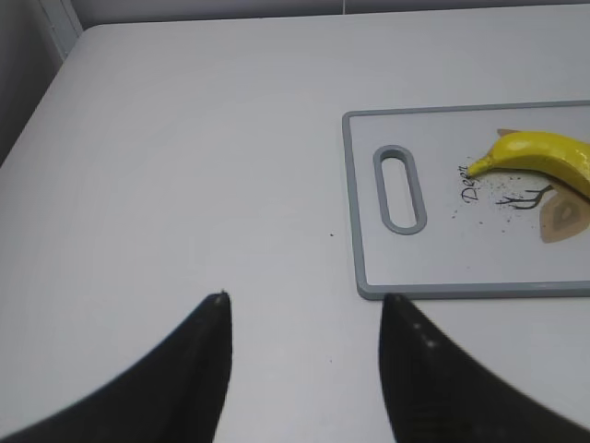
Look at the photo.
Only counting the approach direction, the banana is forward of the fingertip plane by 0.298 m.
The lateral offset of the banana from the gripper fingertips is 0.228 m right.
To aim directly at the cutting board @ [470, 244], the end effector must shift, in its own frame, down.
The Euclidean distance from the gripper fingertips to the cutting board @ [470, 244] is 0.304 m.
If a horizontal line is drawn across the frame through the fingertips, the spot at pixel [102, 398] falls below it.
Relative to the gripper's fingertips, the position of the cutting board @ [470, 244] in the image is higher.
